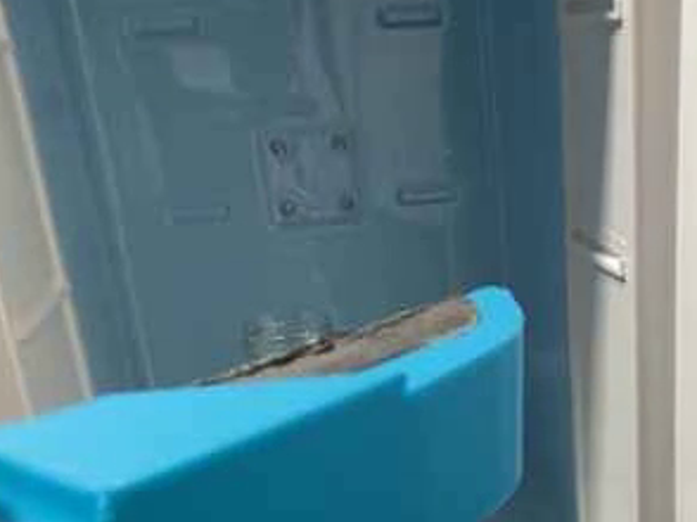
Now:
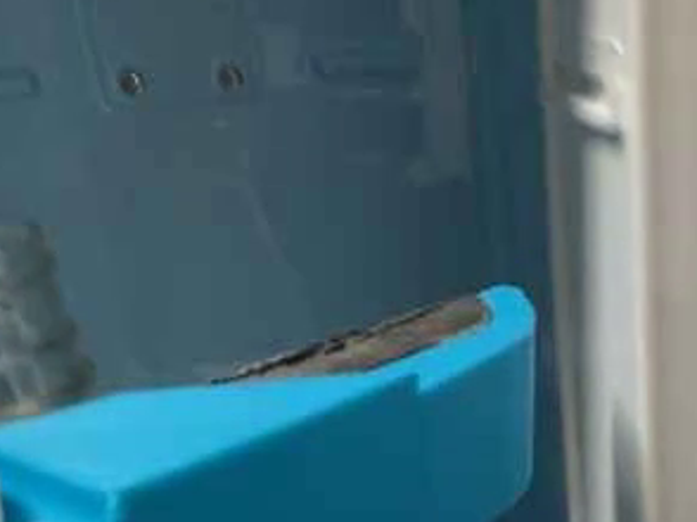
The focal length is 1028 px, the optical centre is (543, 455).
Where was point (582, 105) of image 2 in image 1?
[599, 257]
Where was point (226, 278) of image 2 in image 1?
[338, 326]
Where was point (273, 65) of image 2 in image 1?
[374, 197]
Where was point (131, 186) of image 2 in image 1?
[283, 271]
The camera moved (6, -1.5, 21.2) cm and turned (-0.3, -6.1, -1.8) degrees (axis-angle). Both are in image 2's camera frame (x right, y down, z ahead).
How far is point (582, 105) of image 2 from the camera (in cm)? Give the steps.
Match in image 1: (599, 257)
Lens distortion: small
Without the rotation = (599, 257) rotated by (0.3, 6.1, 1.8) degrees = (716, 253)
Disparity in y = 253 - 105 = 148 px
Pixels from centre = 253 - 455 = -202 px
Depth = (focal length * move down - pixels from centre * move ahead) / disparity = (1028 * (-1.5) - (-202) * 21.2) / 148 = (-1542 - (-4282.4)) / 148 = 2740.4 / 148 = 18.5 cm
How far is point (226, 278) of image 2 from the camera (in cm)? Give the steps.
Match in image 1: (338, 326)
Lens distortion: small
Without the rotation = (338, 326) rotated by (0.3, 6.1, 1.8) degrees = (454, 318)
Disparity in x = 454 - 226 = 228 px
Pixels from centre = 454 - 543 = -89 px
Depth = (focal length * move right - pixels from centre * move ahead) / disparity = (1028 * 6 - (-89) * 21.2) / 228 = (6168 - (-1886.8)) / 228 = 8054.8 / 228 = 35.3 cm
